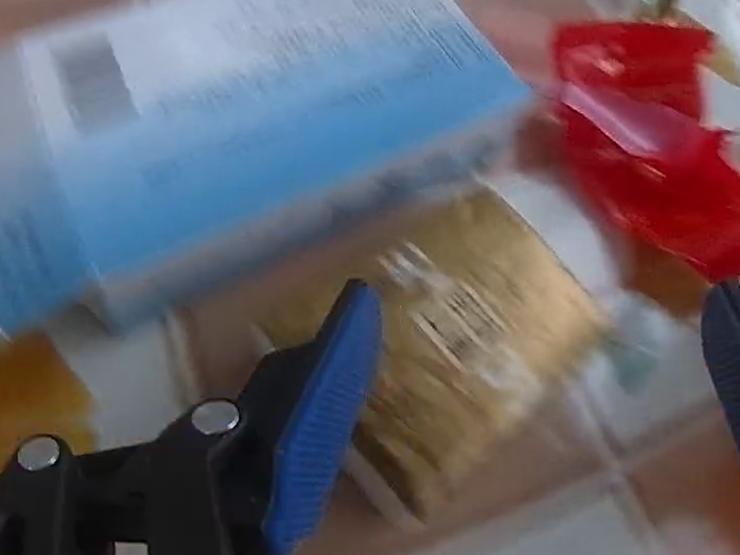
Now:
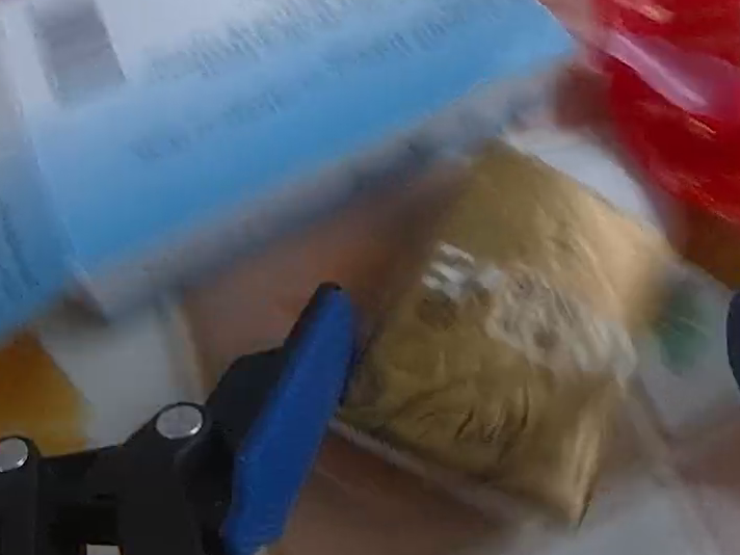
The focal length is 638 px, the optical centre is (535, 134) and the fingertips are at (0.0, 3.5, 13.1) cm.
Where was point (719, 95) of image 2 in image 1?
[669, 141]
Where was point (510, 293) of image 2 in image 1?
[473, 315]
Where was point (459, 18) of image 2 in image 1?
[428, 70]
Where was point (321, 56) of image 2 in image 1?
[308, 101]
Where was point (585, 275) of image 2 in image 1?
[540, 302]
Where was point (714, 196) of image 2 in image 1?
[661, 233]
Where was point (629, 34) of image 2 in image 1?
[584, 86]
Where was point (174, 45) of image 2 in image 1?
[179, 87]
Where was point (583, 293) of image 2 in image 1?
[539, 317]
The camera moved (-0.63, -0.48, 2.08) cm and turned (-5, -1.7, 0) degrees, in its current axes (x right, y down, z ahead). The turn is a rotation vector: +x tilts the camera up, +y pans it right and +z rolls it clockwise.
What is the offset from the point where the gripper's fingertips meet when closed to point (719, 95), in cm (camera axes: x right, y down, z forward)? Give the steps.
Match in image 1: (669, 141)
Lens distortion: too large to triangulate
Depth ≈ 19.9 cm
Right of the camera ≈ 5.9 cm
Down from the camera ≈ -1.3 cm
Offset = (right, down, depth) − fingertips = (5.9, -1.3, 19.9) − (0.0, 3.5, 13.1) = (5.9, -4.8, 6.8) cm
Between the fingers? no
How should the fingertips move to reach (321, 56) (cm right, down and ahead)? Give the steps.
Match in image 1: (308, 101)
Lens distortion: too large to triangulate
Depth ≈ 13.4 cm
Right of the camera ≈ -4.7 cm
Down from the camera ≈ -1.7 cm
Offset = (right, down, depth) − fingertips = (-4.7, -1.7, 13.4) − (0.0, 3.5, 13.1) = (-4.7, -5.2, 0.3) cm
Between the fingers? no
